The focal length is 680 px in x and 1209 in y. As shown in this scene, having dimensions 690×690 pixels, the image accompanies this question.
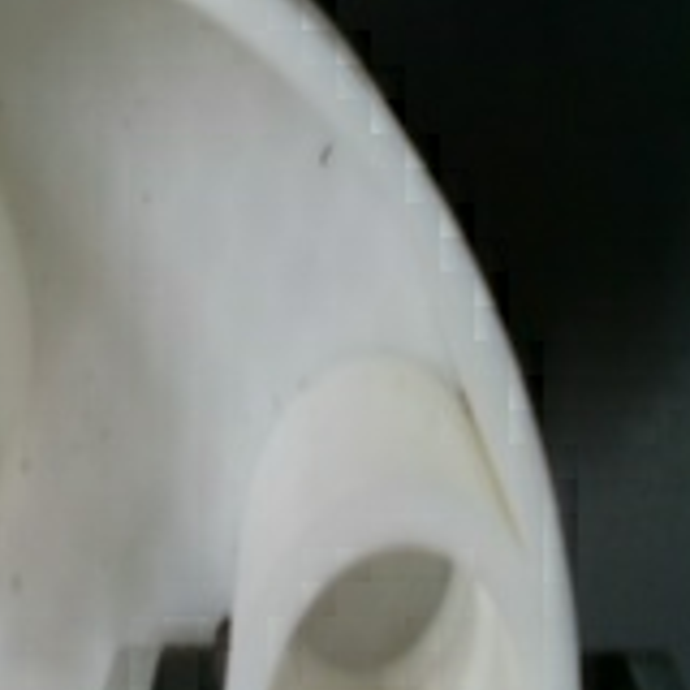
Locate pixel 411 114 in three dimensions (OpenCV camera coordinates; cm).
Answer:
(0.9, -1.7, 8.7)

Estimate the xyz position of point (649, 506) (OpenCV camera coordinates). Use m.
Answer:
(0.044, 0.013, 0.100)

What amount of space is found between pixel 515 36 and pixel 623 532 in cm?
4.4

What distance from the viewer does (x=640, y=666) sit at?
0.347 ft

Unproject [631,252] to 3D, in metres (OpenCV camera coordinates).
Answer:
(0.039, -0.007, 0.093)

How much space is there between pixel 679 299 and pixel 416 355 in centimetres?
3.7

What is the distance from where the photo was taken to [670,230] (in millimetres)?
93

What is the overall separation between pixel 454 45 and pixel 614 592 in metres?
0.052

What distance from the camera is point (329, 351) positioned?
0.106 metres

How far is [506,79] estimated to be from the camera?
8.7cm

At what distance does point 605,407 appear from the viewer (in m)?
0.096

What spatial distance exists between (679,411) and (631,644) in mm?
22

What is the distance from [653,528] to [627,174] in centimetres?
3.0

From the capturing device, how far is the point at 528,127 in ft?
0.290

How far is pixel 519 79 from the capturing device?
0.087 metres

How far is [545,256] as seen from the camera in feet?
0.301

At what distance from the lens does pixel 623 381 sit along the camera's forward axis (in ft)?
0.315
